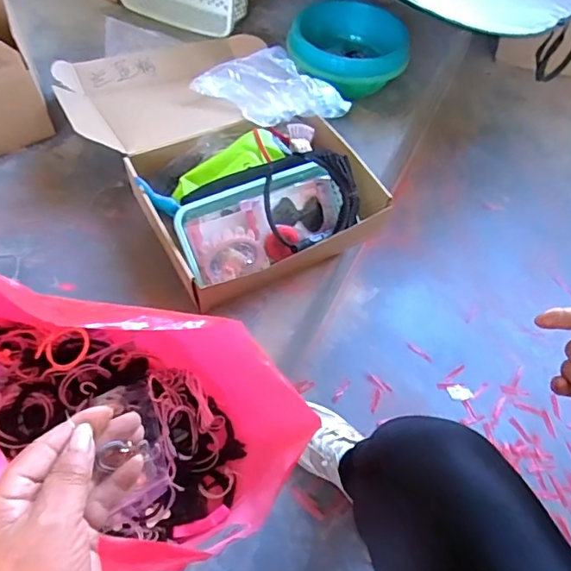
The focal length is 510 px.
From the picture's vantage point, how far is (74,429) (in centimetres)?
29.7

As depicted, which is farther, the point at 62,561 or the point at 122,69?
the point at 122,69

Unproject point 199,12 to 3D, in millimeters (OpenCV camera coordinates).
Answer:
(-200, -635, 1197)

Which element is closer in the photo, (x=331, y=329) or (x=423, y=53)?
(x=331, y=329)

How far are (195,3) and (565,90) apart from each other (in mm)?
1078

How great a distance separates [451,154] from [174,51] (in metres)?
0.685

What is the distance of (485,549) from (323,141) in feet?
2.186

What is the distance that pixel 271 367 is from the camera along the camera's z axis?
496 mm

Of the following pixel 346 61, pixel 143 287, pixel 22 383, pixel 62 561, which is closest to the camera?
pixel 62 561

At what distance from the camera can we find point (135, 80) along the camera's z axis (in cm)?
100.3

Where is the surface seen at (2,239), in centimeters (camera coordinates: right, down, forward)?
(-43.0, -7.0, 78.1)

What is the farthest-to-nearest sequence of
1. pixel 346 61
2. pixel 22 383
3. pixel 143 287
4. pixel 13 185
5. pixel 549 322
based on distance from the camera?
pixel 346 61 > pixel 13 185 > pixel 143 287 > pixel 22 383 > pixel 549 322

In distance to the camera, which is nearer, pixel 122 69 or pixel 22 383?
pixel 22 383

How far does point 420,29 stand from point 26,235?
0.907 metres

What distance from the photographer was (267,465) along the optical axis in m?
0.515

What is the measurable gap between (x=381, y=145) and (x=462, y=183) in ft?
0.989

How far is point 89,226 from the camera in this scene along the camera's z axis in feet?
2.683

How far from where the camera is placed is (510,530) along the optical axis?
1.110 feet

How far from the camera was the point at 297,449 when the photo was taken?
1.629 feet

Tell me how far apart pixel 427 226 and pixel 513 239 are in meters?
0.190

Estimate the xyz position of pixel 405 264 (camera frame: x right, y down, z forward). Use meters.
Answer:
(0.246, -0.043, 1.050)

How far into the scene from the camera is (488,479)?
1.154 feet

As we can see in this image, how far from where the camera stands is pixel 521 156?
1.266m
